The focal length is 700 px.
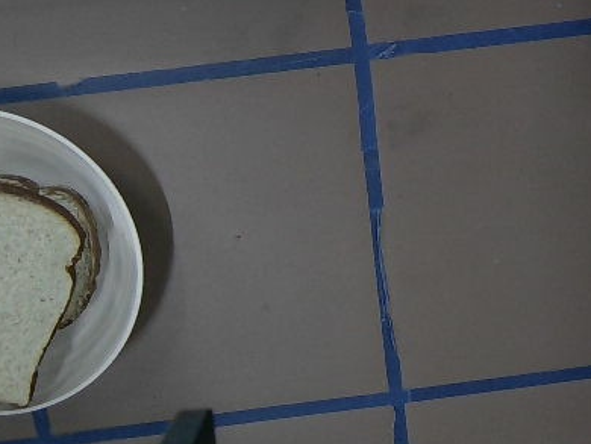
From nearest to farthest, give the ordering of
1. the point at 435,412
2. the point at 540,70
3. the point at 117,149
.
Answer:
the point at 540,70 → the point at 117,149 → the point at 435,412

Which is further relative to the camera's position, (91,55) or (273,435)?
(273,435)

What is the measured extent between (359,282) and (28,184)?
220 mm

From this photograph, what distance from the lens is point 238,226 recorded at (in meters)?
0.47

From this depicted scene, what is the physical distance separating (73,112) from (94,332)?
14.4 centimetres

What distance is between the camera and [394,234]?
0.47 m

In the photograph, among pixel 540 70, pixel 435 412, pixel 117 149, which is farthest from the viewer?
pixel 435 412

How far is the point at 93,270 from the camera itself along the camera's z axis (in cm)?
47.0

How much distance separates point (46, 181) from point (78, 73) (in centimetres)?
7.2

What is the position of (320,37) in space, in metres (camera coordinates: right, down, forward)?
(0.015, -0.116, 0.436)

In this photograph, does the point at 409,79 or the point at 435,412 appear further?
the point at 435,412

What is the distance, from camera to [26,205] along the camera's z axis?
0.44 meters

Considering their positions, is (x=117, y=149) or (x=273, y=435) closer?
(x=117, y=149)

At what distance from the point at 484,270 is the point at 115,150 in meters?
0.25

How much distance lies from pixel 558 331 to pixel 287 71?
0.839ft

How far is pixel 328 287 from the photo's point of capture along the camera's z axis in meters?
0.48

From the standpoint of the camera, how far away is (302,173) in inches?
18.10

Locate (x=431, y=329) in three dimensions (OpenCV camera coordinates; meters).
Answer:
(0.093, 0.074, 0.484)

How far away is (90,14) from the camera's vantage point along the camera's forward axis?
1.448 ft

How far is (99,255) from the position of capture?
472 millimetres

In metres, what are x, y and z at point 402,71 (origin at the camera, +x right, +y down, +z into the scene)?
(0.067, -0.095, 0.438)

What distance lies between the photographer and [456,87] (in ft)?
1.44

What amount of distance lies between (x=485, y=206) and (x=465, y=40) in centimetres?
11.0
